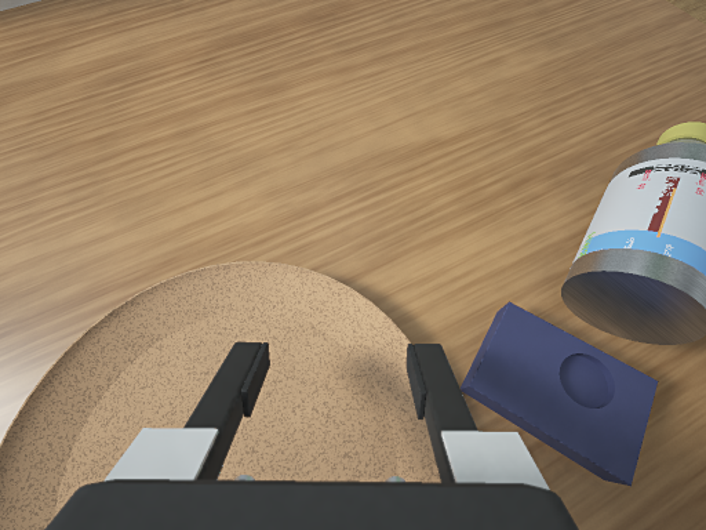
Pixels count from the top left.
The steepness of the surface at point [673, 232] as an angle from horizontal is 14 deg.
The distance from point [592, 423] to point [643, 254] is 9 centimetres.
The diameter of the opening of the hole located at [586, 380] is 3 centimetres.
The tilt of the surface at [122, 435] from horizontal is 0 deg.
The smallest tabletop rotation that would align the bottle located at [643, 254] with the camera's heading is 36 deg.
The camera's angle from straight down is 25 deg.
